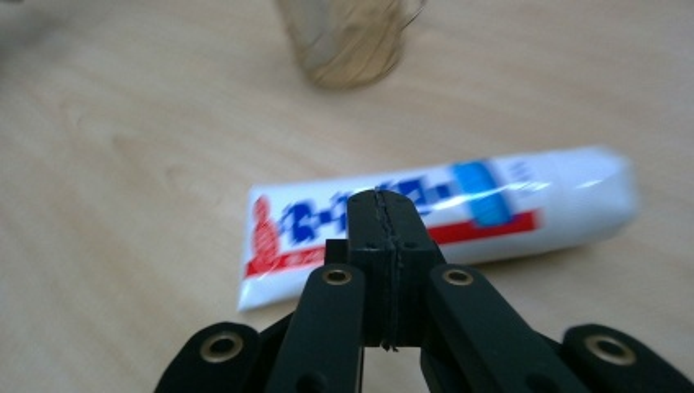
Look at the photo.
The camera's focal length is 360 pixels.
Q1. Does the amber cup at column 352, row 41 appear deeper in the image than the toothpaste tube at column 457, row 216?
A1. yes

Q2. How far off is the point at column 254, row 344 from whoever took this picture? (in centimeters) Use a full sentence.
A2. From where the picture was taken, the point at column 254, row 344 is about 5.6 centimeters away.

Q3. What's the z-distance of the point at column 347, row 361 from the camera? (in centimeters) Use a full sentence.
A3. The estimated depth of the point at column 347, row 361 from the camera is 5.0 centimeters.

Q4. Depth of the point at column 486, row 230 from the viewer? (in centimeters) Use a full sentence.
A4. The point at column 486, row 230 is at a depth of 12.9 centimeters.

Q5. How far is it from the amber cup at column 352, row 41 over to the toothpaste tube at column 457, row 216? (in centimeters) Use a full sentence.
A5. The amber cup at column 352, row 41 and the toothpaste tube at column 457, row 216 sit about 12.4 centimeters from each other.

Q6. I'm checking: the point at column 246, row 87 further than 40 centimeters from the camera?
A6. no

